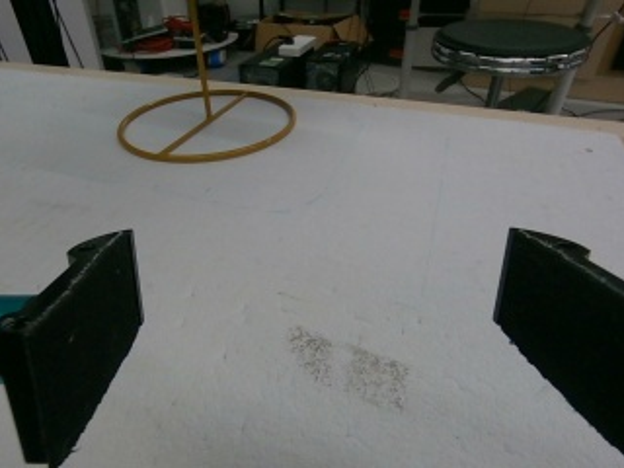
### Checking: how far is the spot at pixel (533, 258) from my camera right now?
It's 3.6 inches away.

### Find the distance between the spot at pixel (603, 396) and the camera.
Its depth is about 2.9 inches.

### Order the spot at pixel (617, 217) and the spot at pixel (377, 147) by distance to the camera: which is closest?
The spot at pixel (617, 217).

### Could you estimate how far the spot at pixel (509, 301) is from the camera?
I'd estimate 4.0 inches.

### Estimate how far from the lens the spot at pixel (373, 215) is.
10.2 inches.

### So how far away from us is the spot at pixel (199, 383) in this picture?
Around 6.5 inches.

